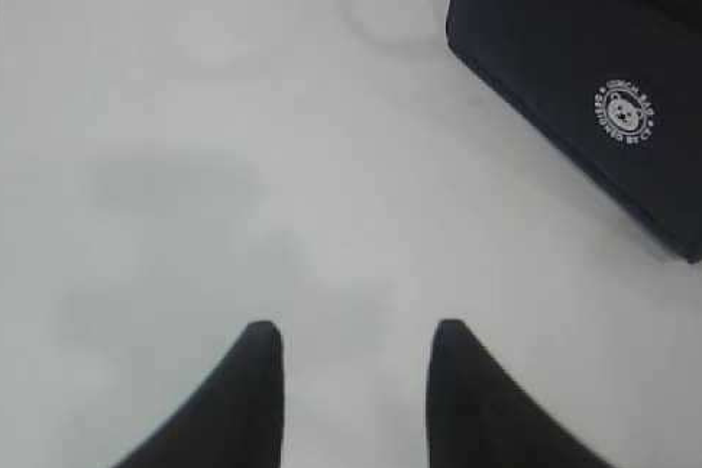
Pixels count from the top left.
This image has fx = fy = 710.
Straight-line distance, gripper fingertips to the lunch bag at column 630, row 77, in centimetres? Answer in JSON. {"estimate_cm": 27.2}
